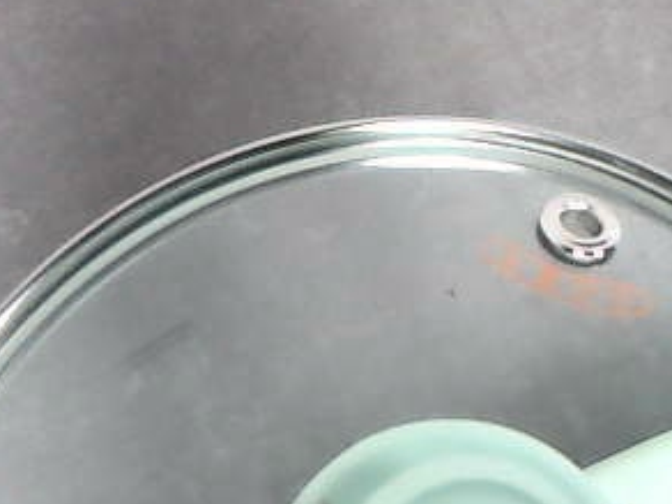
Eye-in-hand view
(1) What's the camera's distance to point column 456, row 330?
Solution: The depth is 15.3 in.
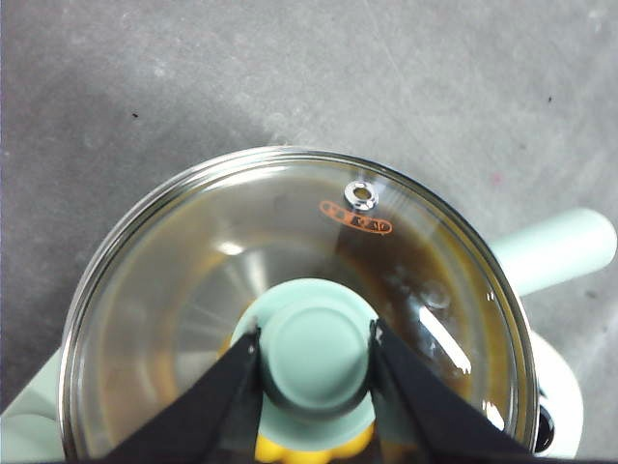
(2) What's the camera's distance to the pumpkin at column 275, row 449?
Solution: The depth is 4.8 in.
